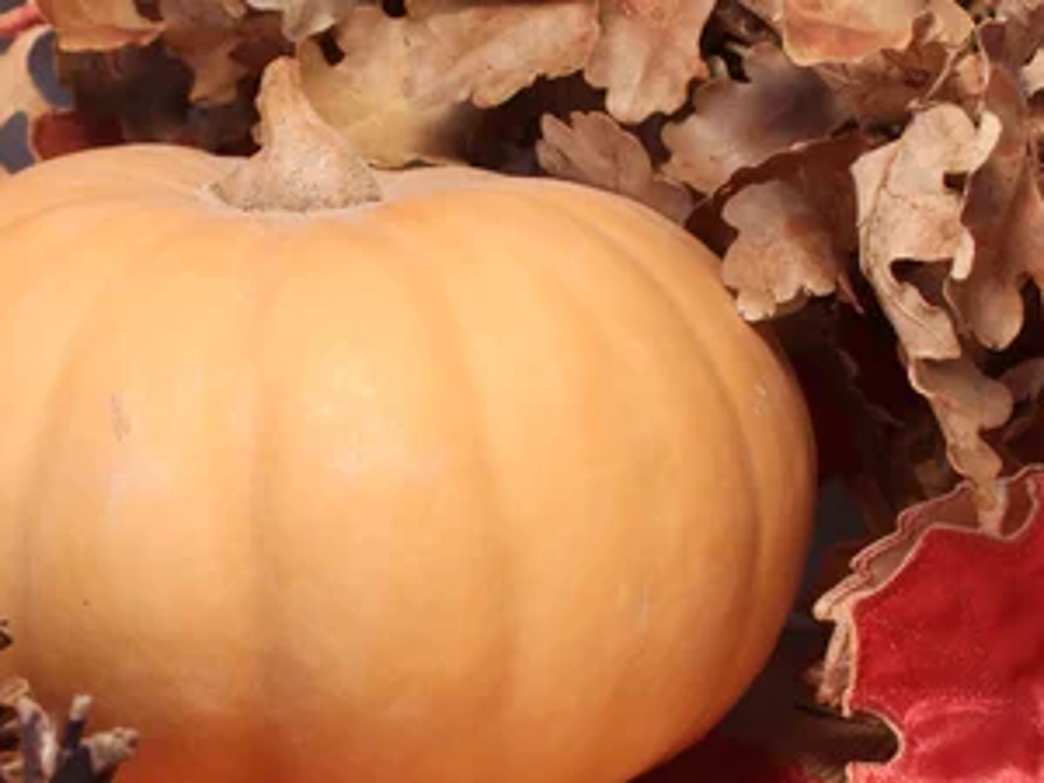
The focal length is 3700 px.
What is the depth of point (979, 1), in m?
0.683
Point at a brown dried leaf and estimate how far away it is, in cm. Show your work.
Position in the image: (1000, 210)
Edge pixels: (997, 346), (1000, 26)
Span in pixels = √((1000 − 997)² + (346 − 26)²) = 320 px
Real span ≈ 5.8 cm
Depth = focal length × real span / span in pixels = 3700 × 5.8 / 320 = 67.1 cm
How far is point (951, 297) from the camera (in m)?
0.672
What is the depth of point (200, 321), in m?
0.659
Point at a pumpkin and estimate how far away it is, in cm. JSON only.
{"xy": [332, 464], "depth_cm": 65.1}
